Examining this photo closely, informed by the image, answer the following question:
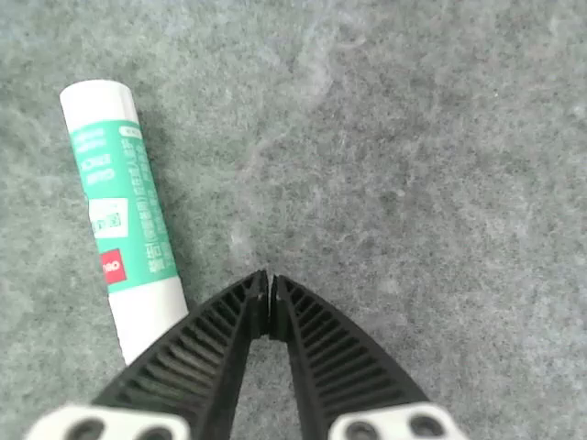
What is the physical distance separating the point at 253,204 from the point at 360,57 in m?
0.064

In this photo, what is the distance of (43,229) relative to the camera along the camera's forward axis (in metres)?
0.129

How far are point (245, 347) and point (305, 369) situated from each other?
27 mm

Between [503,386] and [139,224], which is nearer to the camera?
[139,224]

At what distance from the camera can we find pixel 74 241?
0.426 feet

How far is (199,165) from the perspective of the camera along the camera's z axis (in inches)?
5.34

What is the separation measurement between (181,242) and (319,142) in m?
0.057

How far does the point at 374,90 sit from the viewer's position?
144 mm

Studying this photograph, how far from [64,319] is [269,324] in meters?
0.064

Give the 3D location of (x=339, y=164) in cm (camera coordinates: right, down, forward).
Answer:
(1.3, -1.9, 14.1)

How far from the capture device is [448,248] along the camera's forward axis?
144 millimetres

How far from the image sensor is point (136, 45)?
0.137 m

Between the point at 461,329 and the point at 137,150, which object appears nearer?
the point at 137,150

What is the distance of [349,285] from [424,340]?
3.2 cm

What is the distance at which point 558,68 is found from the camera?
0.153 m

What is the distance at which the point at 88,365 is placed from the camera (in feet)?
0.420

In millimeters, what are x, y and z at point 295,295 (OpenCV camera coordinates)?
(-2, 22, 119)

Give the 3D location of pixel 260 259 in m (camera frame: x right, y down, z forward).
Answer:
(-0.014, 0.013, 0.136)

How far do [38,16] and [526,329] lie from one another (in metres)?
0.195

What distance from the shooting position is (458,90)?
0.484 feet

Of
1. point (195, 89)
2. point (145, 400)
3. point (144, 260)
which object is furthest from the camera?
point (195, 89)

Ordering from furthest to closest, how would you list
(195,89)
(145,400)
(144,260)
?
(195,89) > (144,260) > (145,400)
